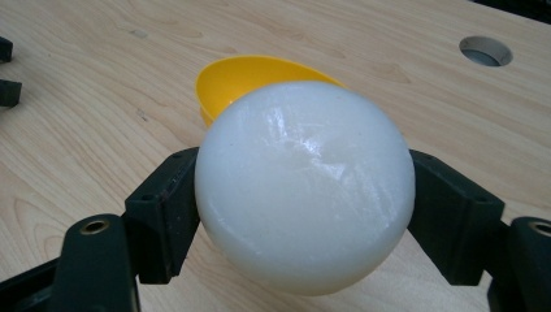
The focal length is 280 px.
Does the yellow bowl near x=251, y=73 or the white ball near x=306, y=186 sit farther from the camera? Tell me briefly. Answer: The yellow bowl, by depth.
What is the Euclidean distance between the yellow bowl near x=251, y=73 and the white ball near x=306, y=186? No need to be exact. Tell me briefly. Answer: Estimated: 16 centimeters.
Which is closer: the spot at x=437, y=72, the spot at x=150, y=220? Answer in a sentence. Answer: The spot at x=150, y=220 is closer to the camera.
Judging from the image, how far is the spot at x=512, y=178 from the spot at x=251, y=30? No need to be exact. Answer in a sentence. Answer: My estimate is 28 centimeters.
